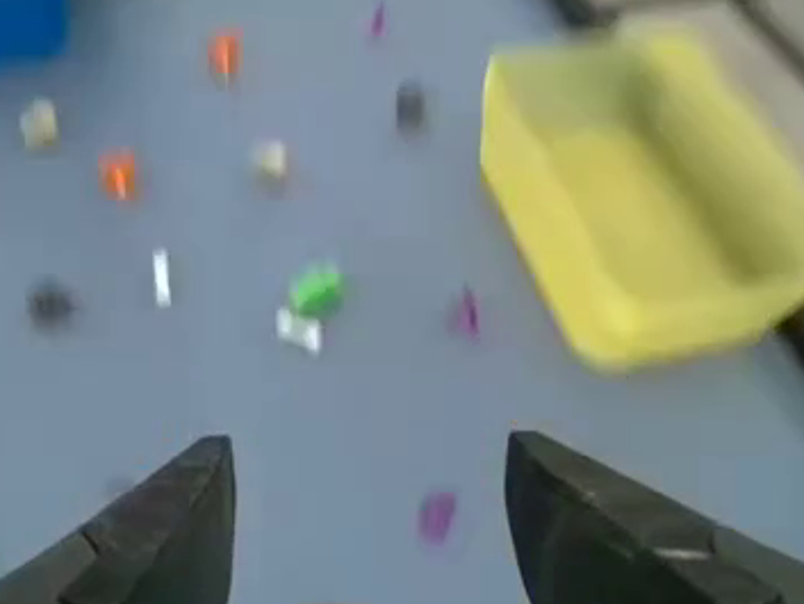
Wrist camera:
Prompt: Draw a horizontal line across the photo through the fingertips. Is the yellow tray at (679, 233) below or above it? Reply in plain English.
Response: In the photo, the yellow tray at (679, 233) is above the fingertips.

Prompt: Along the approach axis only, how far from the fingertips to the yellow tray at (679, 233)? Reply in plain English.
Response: About 13.3 in.

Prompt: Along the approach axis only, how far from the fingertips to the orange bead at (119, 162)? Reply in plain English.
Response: About 15.3 in.

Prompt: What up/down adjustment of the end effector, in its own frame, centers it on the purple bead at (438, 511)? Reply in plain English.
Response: In the gripper's own frame, the vertical correction needed to align with the purple bead at (438, 511) is 5.4 in down.

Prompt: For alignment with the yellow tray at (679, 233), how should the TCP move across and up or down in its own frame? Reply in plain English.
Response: In the gripper's own frame, pointing the fingers straight at the yellow tray at (679, 233) calls for a shift of 8.5 in to the right and 1.2 in down.

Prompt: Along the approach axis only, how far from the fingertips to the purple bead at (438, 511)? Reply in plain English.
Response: About 8.1 in.

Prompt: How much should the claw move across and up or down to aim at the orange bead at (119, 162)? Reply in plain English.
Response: You'd go 4.8 in to the left and 0.1 in up.

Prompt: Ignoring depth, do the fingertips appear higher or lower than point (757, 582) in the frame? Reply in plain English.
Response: In the frame, the fingertips appear higher than point (757, 582).

